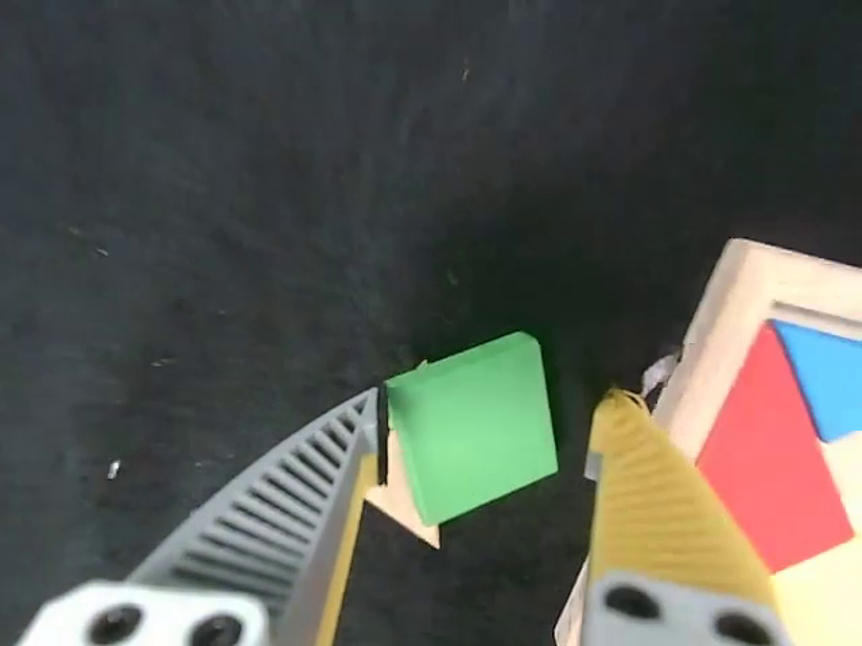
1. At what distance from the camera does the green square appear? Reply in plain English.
Roughly 0.130 m from the viewpoint.
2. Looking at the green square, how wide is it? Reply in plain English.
Something like 0.034 m.
